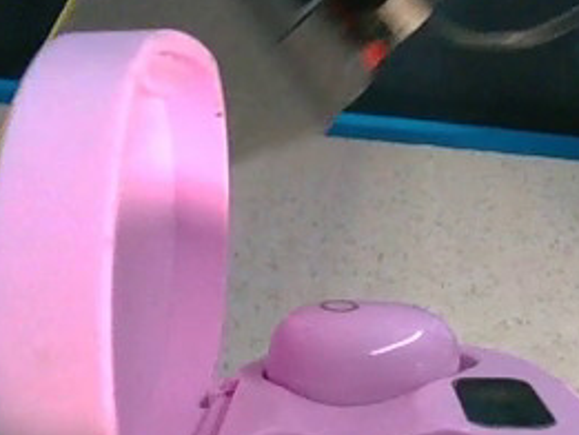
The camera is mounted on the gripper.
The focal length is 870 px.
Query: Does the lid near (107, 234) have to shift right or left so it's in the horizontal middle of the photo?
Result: right
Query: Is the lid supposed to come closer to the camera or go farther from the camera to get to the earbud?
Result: farther
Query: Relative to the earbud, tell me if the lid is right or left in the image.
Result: left
